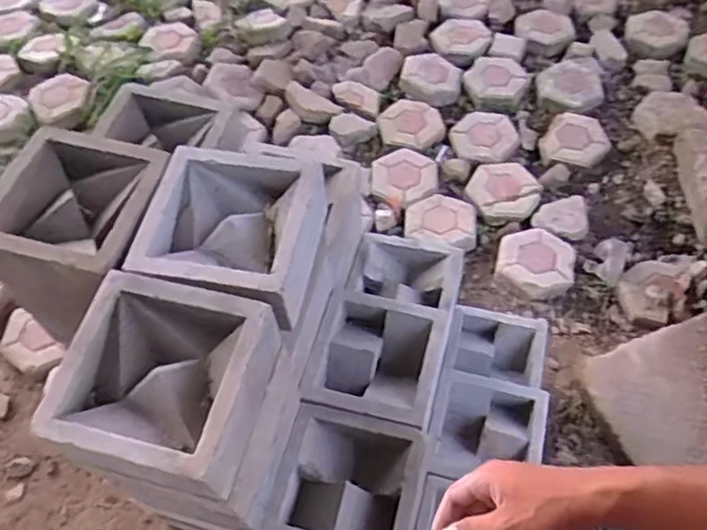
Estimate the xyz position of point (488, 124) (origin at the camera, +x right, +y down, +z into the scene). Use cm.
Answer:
(44.0, -46.0, 208.3)

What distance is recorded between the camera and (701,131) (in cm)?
199.3

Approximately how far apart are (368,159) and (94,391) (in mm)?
1422

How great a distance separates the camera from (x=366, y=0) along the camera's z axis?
7.807 ft

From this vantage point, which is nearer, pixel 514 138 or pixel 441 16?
pixel 514 138

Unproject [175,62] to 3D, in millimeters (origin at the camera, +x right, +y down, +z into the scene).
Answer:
(-586, -667, 2099)

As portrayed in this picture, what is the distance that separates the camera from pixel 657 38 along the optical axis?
8.219ft

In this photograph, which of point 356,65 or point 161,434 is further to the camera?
point 356,65

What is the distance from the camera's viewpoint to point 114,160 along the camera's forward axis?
33.72 inches

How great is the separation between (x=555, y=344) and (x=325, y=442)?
907 mm

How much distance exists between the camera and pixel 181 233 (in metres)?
0.818

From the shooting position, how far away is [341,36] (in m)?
2.241

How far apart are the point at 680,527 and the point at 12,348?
157.1cm

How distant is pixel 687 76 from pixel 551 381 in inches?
55.14

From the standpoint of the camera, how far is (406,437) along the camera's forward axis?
3.050 ft

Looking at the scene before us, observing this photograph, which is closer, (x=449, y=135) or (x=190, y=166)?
(x=190, y=166)

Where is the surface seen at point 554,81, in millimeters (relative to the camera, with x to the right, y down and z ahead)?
(723, -662, 2293)

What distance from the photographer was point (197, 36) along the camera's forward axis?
2.154 meters

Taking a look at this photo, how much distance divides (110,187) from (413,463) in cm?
56.9

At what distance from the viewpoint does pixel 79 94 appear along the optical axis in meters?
2.001

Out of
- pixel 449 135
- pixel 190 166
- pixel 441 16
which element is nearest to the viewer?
pixel 190 166

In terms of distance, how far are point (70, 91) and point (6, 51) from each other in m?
0.296

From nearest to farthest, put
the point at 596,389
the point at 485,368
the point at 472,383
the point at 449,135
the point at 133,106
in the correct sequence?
the point at 133,106, the point at 472,383, the point at 485,368, the point at 596,389, the point at 449,135
